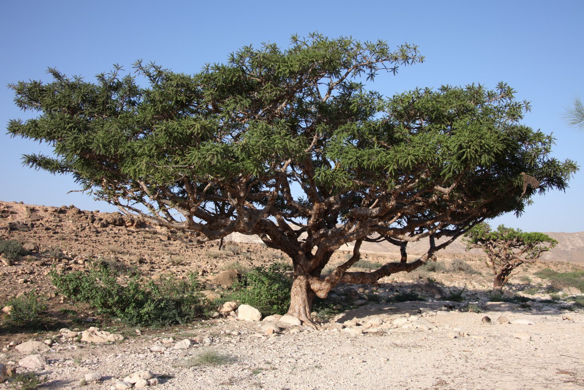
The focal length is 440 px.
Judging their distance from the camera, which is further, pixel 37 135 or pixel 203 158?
pixel 37 135

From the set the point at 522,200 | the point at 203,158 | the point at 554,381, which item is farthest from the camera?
the point at 522,200

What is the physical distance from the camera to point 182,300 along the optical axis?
37.9 feet

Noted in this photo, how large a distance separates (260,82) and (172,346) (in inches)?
239

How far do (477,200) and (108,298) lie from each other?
901cm

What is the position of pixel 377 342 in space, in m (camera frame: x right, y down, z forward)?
(1.81, 3.11, 9.27)

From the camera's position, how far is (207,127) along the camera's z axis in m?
8.49

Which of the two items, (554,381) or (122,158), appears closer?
(554,381)

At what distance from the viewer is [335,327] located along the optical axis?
11156 mm

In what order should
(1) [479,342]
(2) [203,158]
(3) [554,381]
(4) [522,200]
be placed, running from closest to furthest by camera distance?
(3) [554,381]
(2) [203,158]
(1) [479,342]
(4) [522,200]

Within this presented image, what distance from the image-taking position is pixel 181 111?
33.7 feet

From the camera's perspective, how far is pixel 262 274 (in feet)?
43.0

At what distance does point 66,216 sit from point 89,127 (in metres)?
14.5

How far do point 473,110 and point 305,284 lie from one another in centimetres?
602

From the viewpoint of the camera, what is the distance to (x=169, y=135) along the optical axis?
28.2 ft

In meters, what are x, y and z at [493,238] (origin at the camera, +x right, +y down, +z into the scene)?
(10.52, 2.29, 22.91)

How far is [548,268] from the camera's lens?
3838cm

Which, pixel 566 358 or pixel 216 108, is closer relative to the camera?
pixel 566 358

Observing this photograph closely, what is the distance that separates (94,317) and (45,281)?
357 cm

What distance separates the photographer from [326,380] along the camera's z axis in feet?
20.5

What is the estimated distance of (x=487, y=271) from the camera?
3484cm

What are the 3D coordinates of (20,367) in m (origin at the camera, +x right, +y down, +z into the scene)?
(-3.95, 2.51, 6.39)

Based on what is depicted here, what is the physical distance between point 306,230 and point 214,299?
3.43 m
